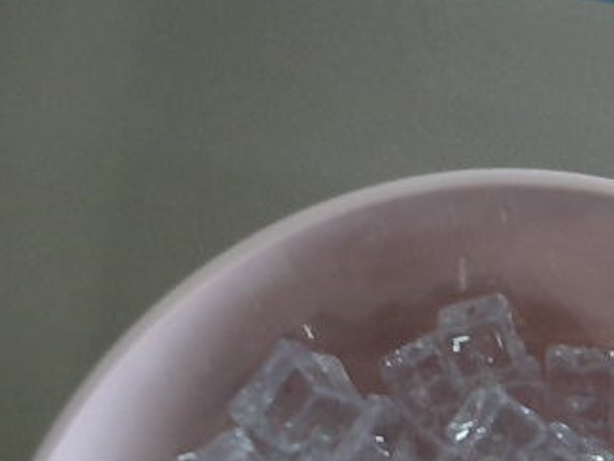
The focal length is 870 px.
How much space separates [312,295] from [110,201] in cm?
9.2

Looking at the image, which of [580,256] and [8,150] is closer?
[580,256]

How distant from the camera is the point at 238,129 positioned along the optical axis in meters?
0.277

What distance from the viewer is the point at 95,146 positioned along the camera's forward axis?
0.277 metres

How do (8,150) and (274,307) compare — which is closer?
(274,307)

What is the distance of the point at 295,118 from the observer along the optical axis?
277 millimetres

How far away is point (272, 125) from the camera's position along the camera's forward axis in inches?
10.89

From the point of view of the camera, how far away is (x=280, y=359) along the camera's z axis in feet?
0.745

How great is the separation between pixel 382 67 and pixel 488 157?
45 mm

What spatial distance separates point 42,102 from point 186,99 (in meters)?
0.045

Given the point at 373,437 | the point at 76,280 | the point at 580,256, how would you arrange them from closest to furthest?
the point at 580,256, the point at 373,437, the point at 76,280

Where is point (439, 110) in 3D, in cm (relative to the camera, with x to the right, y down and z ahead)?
(4.2, -3.8, 27.7)

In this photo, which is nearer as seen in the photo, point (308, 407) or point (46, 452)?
point (46, 452)

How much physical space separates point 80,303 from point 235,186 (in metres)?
0.059

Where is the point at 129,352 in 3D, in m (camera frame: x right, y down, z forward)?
(-0.034, 0.023, 0.169)

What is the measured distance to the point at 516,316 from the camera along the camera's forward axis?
0.230 meters

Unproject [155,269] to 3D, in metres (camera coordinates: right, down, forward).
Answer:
(-0.046, 0.012, 0.270)

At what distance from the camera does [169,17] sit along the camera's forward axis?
28.2cm

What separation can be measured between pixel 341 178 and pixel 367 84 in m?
0.032

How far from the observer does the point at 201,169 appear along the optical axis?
27.5 cm

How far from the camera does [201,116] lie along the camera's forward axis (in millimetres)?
278

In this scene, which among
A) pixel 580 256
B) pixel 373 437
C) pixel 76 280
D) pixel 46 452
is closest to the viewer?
pixel 46 452
